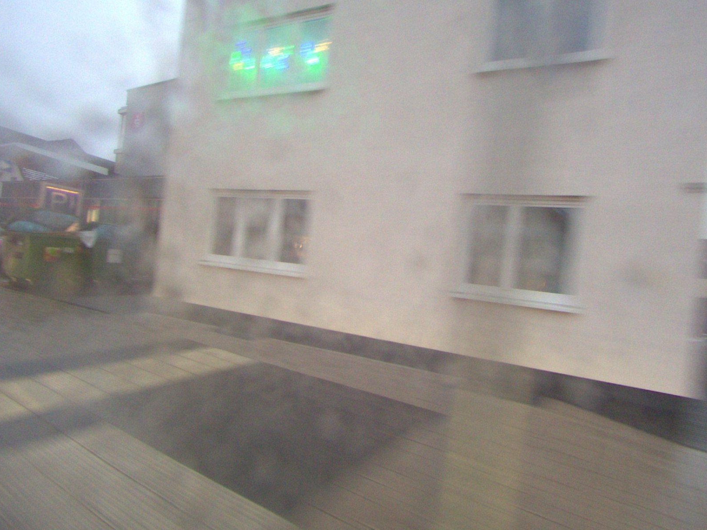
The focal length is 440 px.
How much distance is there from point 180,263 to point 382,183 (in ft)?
13.6

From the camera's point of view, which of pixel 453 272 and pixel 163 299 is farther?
pixel 163 299

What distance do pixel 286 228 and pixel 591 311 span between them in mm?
4634

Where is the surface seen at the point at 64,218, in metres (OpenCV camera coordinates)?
(-6.65, -1.03, 10.37)

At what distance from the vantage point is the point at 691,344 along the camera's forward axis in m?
4.28

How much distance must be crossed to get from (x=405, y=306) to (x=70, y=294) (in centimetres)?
819

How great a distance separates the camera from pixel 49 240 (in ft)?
33.3

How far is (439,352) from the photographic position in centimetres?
552

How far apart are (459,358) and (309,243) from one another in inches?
110

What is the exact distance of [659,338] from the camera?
4422mm

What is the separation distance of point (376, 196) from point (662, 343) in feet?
12.4

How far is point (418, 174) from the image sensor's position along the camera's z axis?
229 inches

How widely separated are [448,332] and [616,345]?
1879 millimetres

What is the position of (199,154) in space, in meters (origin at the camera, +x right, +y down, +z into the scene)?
(-2.73, -1.88, 7.93)

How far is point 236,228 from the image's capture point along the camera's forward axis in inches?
306

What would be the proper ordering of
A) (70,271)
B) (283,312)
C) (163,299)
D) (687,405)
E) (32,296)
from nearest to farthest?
(687,405) < (283,312) < (163,299) < (32,296) < (70,271)

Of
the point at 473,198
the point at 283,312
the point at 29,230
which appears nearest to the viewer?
the point at 473,198

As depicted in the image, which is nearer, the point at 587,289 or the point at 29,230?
the point at 587,289

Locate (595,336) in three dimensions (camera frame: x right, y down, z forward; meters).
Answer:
(2.67, 0.76, 4.69)

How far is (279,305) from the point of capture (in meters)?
6.85

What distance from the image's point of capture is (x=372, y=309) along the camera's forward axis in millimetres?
6066

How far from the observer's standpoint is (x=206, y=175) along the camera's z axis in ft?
25.5
